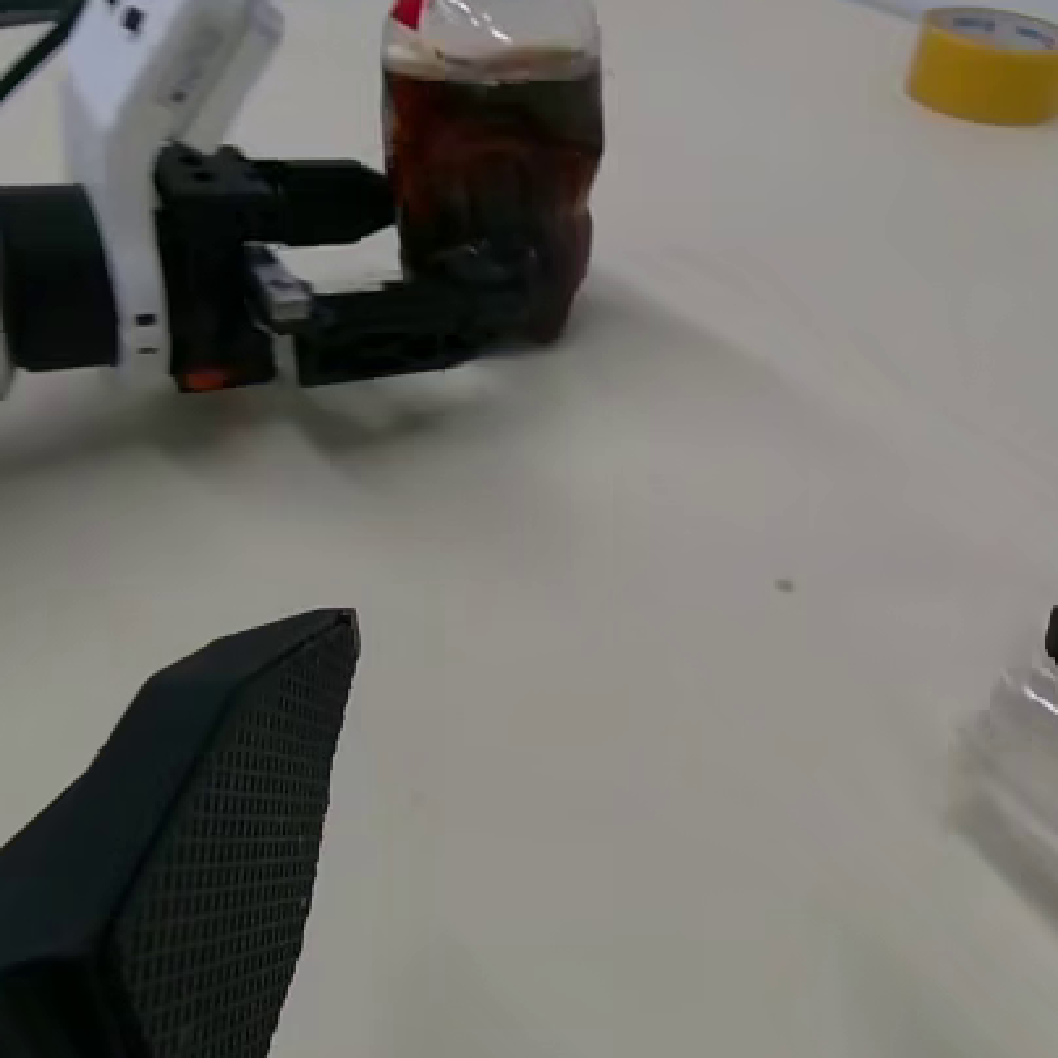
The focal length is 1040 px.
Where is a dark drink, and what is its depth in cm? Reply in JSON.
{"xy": [496, 176], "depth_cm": 31.2}
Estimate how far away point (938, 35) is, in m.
0.56
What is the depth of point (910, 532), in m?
0.29
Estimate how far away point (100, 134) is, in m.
0.24
